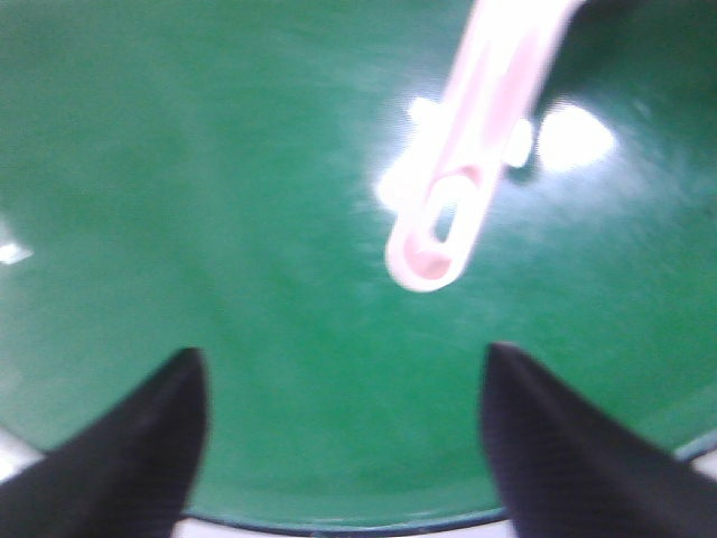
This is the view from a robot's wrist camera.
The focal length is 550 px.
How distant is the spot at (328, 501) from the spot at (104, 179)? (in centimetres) 31 centimetres
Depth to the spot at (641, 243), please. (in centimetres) 27 centimetres
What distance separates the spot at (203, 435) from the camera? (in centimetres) 11 centimetres
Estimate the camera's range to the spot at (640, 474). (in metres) 0.07 metres
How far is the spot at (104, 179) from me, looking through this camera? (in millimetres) 435 millimetres
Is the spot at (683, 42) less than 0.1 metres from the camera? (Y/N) N
